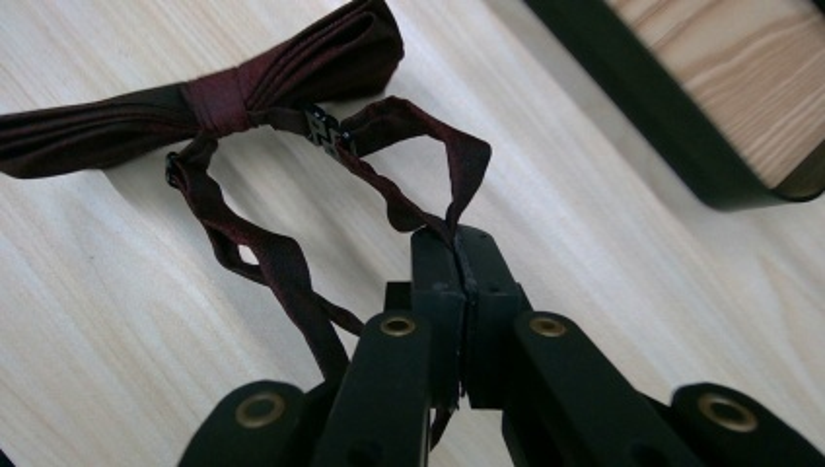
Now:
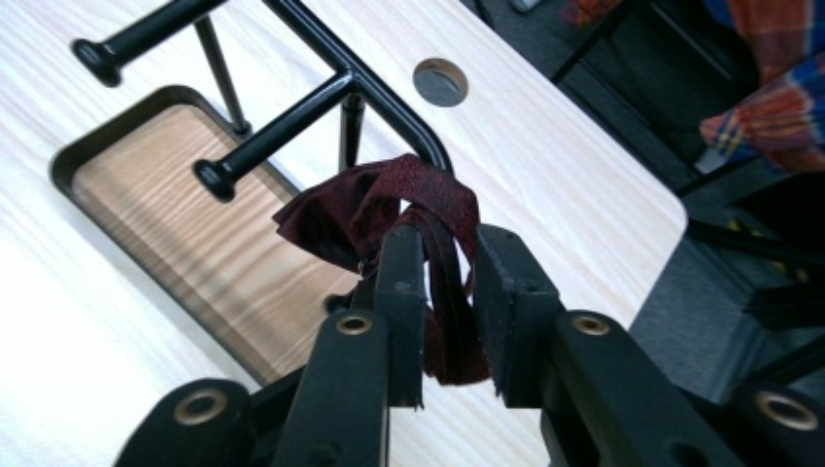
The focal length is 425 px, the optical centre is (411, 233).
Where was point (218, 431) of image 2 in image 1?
on the gripper
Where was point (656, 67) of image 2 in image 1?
out of view
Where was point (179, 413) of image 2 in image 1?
on the gripper
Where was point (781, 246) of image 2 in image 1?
out of view
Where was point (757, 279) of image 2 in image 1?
out of view
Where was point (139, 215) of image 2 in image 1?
out of view
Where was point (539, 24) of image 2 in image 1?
out of view
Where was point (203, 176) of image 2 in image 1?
moved
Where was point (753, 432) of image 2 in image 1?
on the gripper
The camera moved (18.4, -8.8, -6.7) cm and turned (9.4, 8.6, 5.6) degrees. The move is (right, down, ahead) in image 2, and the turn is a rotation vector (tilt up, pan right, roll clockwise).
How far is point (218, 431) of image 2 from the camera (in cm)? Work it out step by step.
Match in image 1: it moves with the camera, so can't triangulate
Depth ≈ 5.2 cm
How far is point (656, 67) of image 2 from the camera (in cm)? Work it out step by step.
Match in image 1: out of view, so can't triangulate
Depth ≈ 132.0 cm
